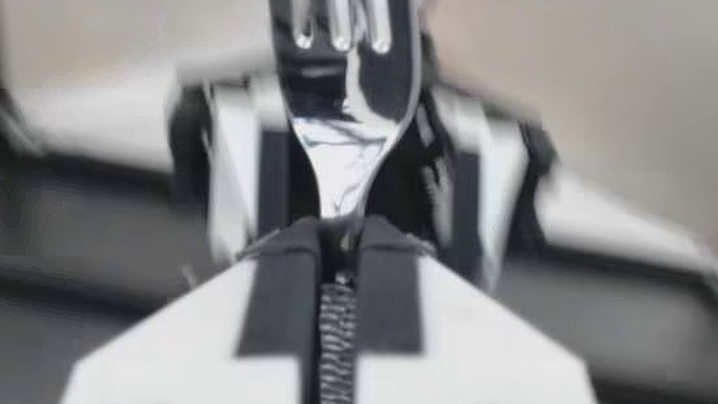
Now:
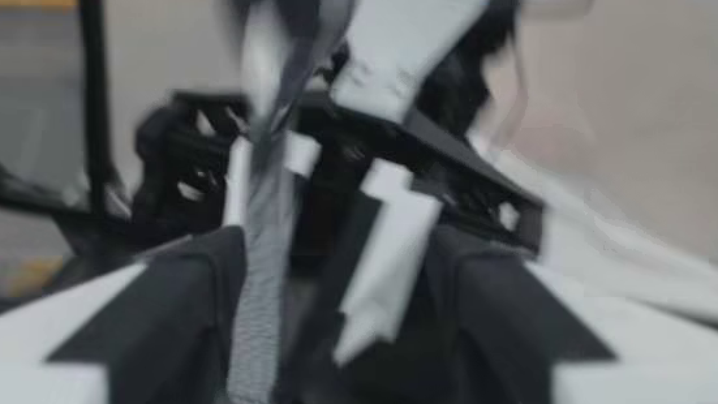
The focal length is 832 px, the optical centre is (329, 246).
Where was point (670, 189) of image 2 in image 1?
[556, 130]
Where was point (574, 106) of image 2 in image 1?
[470, 50]
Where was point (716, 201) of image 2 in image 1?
[595, 142]
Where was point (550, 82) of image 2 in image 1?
[449, 27]
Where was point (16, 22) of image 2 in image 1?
out of view
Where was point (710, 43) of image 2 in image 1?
out of view
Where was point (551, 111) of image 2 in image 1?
[450, 55]
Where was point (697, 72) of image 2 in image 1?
[584, 24]
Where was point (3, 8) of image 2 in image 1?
out of view
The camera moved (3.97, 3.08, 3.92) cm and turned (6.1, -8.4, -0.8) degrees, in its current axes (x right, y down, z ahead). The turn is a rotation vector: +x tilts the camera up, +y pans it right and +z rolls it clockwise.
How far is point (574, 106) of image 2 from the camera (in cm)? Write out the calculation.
Same point in image 1: (470, 50)
Lens distortion: small
Without the rotation = (470, 50) rotated by (-6.1, 8.4, 0.8) degrees = (598, 139)
Parallax in y = 139 - 106 = 33 px
Pixels from centre = 139 - 246 = -107 px
Depth = (focal length · move down - pixels from centre · move ahead) / parallax = (832 · 3.08 - (-107) · 3.92) / 33 = (2562.56 - (-419.44)) / 33 = 2982 / 33 = 90.4 cm
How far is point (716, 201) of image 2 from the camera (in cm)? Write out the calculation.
Same point in image 1: (595, 142)
Lens distortion: small
Without the rotation = (595, 142) rotated by (-6.1, 8.4, 0.8) degrees = (735, 232)
Parallax in y = 232 - 201 = 31 px
Pixels from centre = 232 - 246 = -14 px
Depth = (focal length · move down - pixels from centre · move ahead) / parallax = (832 · 3.08 - (-14) · 3.92) / 31 = (2562.56 - (-54.88)) / 31 = 2617.44 / 31 = 84.4 cm
